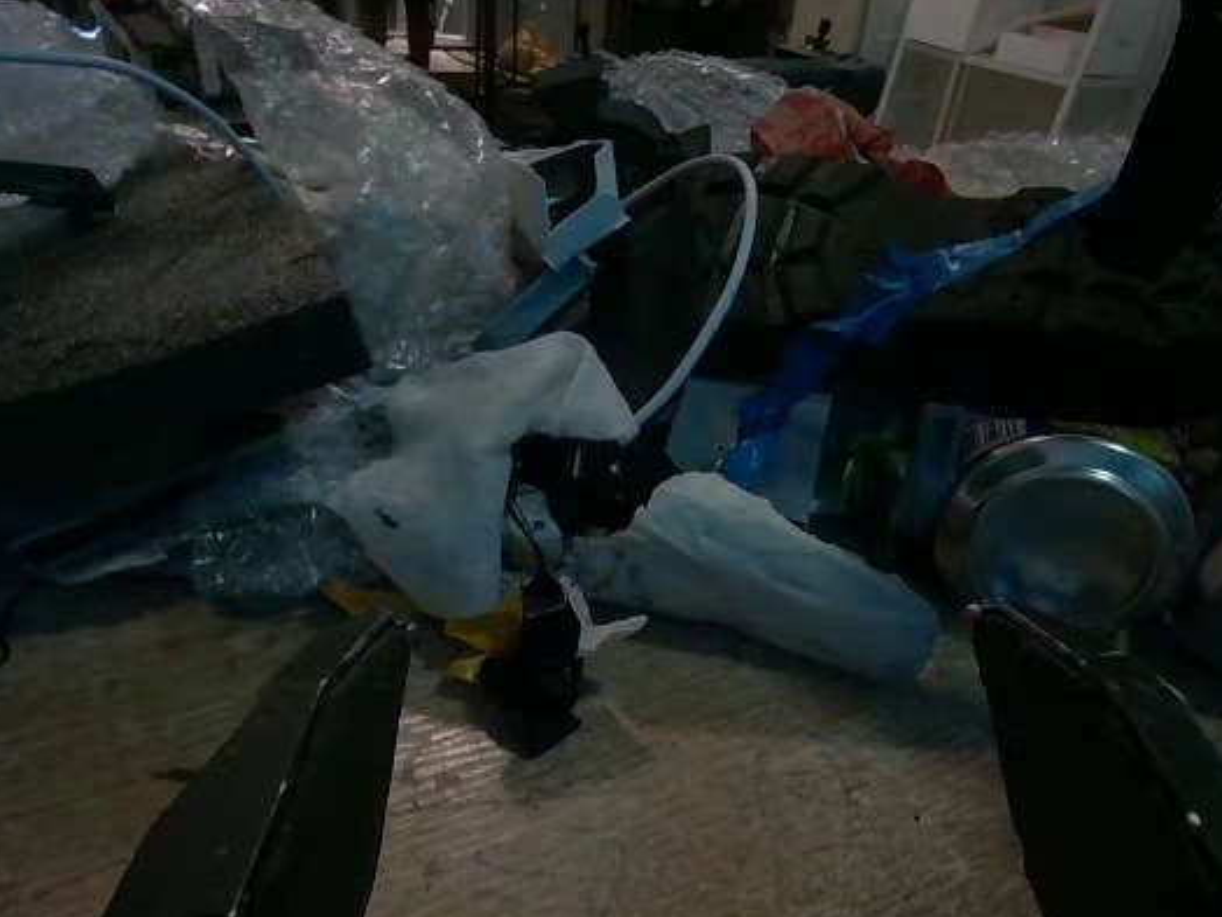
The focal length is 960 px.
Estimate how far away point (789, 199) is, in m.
0.348
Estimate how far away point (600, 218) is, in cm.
31.5
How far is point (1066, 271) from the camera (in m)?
0.291
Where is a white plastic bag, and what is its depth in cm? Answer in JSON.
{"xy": [768, 575], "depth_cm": 22.6}
